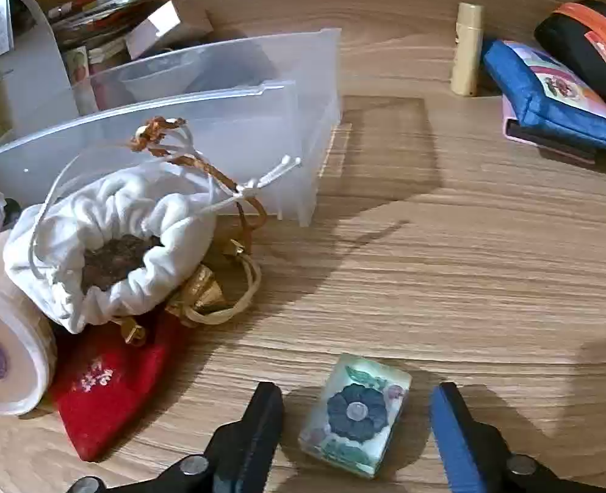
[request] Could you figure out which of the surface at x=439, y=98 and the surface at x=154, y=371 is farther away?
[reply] I think the surface at x=439, y=98.
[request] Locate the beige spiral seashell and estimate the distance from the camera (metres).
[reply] I'd need a view that shows the beige spiral seashell, and this one doesn't.
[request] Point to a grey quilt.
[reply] I can't tell, because I don't see any grey quilt.
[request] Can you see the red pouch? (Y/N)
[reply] Y
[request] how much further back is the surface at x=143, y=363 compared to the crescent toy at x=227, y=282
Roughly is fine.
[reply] I can't spot any crescent toy.
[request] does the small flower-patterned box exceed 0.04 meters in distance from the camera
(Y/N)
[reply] Y
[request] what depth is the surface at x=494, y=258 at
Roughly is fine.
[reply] 0.17 meters from the camera.
